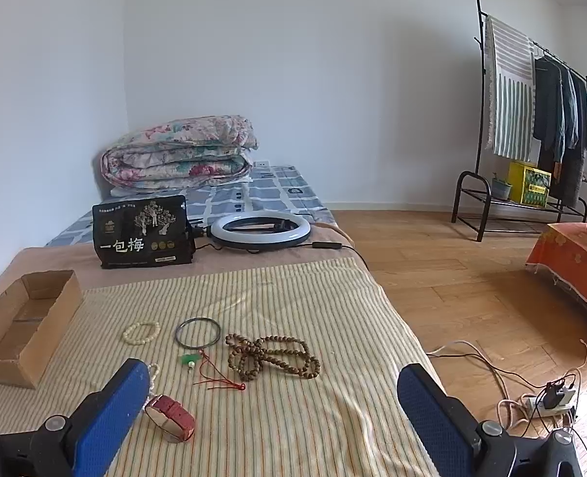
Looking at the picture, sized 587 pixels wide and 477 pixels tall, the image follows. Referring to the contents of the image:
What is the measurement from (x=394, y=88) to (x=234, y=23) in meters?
1.07

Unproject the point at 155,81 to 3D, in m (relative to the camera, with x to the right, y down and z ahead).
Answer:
(-0.800, -0.979, 1.492)

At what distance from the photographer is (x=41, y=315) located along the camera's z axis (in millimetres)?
413

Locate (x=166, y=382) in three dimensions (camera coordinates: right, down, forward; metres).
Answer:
(-0.162, 0.182, 0.326)

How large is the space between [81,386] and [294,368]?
298 mm

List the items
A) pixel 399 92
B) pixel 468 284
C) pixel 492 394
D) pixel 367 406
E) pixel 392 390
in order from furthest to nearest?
pixel 399 92 > pixel 468 284 > pixel 492 394 > pixel 392 390 > pixel 367 406

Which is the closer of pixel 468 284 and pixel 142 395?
pixel 142 395

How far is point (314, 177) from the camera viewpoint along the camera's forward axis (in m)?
1.90

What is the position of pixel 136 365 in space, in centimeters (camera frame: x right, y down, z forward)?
(-5.5, 4.4, 8.8)

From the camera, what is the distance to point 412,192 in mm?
2020

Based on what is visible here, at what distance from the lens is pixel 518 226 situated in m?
1.89

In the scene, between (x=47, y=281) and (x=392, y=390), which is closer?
(x=392, y=390)

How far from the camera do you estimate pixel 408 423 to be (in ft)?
0.91

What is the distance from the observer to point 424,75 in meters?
1.68

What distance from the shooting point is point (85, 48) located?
947mm

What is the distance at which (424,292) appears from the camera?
1.12 meters

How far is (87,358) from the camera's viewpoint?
342 millimetres

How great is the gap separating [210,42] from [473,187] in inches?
77.20

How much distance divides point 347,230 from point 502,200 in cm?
109.3

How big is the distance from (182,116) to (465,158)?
77.46 inches

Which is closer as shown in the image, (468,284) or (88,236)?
(88,236)

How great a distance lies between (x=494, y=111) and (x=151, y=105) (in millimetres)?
2085

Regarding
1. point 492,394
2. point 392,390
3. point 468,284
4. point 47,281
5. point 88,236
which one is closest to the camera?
point 392,390
